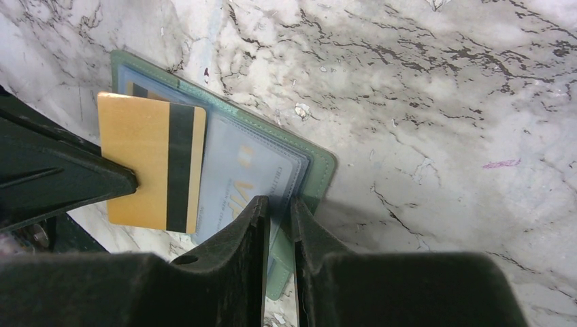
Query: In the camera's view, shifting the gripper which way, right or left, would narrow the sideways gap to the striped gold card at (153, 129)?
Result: left
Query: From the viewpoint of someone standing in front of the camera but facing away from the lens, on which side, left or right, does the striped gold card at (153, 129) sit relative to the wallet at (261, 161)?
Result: left
